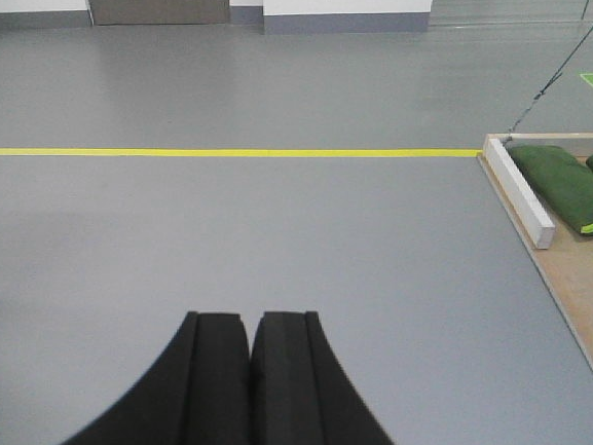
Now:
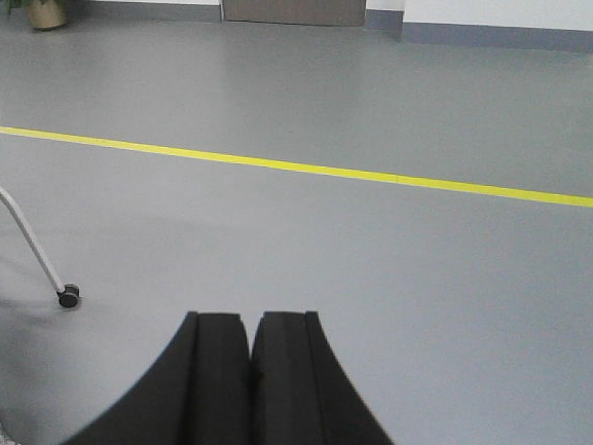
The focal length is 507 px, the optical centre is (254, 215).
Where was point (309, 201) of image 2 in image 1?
[192, 181]
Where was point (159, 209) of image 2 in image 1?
[46, 206]
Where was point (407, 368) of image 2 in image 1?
[285, 304]
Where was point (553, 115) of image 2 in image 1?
[395, 86]
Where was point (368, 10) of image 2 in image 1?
[232, 7]
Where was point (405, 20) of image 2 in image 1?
[265, 13]
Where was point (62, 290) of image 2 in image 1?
out of view
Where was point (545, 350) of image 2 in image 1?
[393, 272]
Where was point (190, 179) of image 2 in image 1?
[75, 175]
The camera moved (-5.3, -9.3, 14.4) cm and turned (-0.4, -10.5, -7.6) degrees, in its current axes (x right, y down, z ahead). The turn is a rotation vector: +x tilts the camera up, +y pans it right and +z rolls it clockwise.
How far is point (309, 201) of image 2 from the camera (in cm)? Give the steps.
Same point in image 1: (192, 181)
Lens distortion: small
Corrected for the turn = (192, 181) rotated by (0.4, 10.5, 7.6) degrees = (290, 176)
Disparity in y = 176 - 201 = -25 px
Pixels from centre = 176 - 215 = -39 px
Depth = (focal length * move down - pixels from centre * move ahead) / disparity = (507 * (-9.3) - (-39) * 14.4) / (-25) = (-4715.1 - (-561.6)) / (-25) = -4153.5 / (-25) = 166.1 cm
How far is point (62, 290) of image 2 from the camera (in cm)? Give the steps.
Same point in image 1: out of view, so can't triangulate
Estimated depth ≈ 130.9 cm
